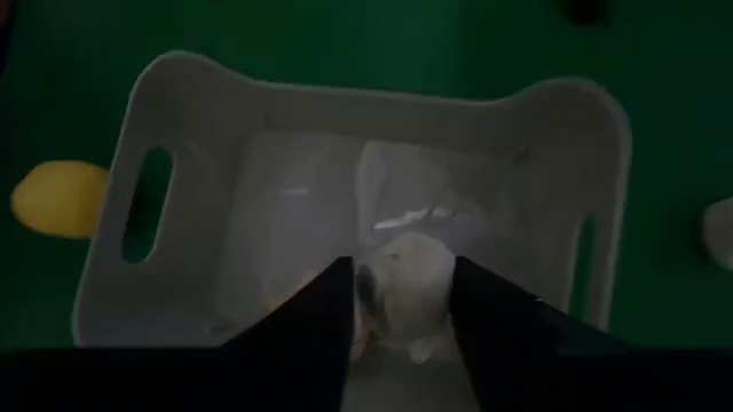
Find the distance between the garlic bulb at (403, 280) and the camera. [centimetres] Roughly is fine.
10 cm

Which object has the greater depth, point (684, 116) or point (243, 60)?
point (243, 60)

what is distance between the garlic bulb at (403, 280) and point (243, 60)
[centimetres] Roughly is fine.
22 cm

Please report the distance between the lens and point (243, 208). [centimetres] Roughly is fine.
23 cm

By what amount is point (299, 74) deeper than point (381, 375)? [centimetres] Roughly is fine.
5 cm

Camera-wise, point (152, 54) or point (538, 232), which is closer?
point (538, 232)

Can you estimate how far point (152, 54) is from point (243, 208)? [centimetres] Roughly is fine.
15 cm

